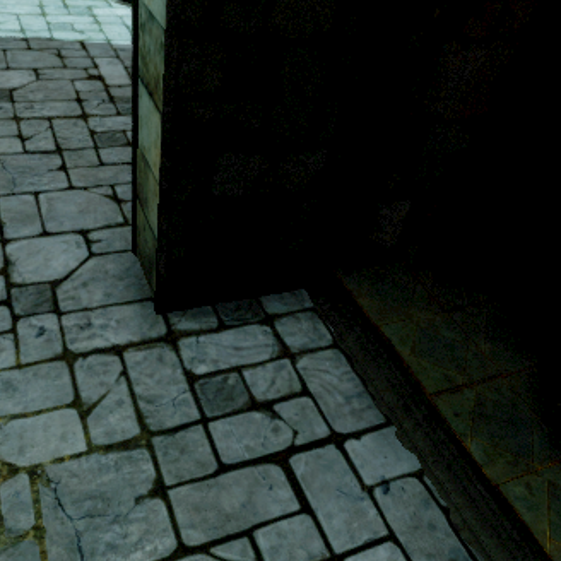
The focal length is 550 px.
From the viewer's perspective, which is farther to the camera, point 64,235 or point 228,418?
point 64,235

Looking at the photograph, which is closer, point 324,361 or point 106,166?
point 324,361

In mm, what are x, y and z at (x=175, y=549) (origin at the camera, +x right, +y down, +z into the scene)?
(-692, 1756, 3484)

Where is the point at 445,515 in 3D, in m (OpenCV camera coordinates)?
(1.19, 1.72, 4.06)

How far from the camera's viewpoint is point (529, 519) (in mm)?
3799

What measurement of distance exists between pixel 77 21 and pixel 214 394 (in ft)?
29.7

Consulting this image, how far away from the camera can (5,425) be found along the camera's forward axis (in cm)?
388

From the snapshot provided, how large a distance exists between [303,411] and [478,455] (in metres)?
1.34

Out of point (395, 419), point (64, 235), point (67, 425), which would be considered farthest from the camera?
point (64, 235)

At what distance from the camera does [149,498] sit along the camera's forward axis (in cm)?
369

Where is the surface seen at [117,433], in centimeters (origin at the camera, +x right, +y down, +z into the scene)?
(-124, 116, 402)

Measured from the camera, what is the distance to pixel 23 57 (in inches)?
345

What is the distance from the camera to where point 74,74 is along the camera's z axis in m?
8.58

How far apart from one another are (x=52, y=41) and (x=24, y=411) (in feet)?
25.6

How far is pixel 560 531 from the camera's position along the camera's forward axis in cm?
378

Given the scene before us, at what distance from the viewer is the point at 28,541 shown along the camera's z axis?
333cm

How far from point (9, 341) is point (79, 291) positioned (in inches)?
32.1

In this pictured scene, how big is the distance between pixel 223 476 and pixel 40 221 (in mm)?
3470

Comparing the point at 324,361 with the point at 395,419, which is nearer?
the point at 395,419

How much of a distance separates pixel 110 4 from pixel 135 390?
10.1 metres

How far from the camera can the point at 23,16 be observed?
33.4ft

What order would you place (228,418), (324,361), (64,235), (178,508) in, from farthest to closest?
(64,235), (324,361), (228,418), (178,508)

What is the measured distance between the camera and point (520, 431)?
4390mm
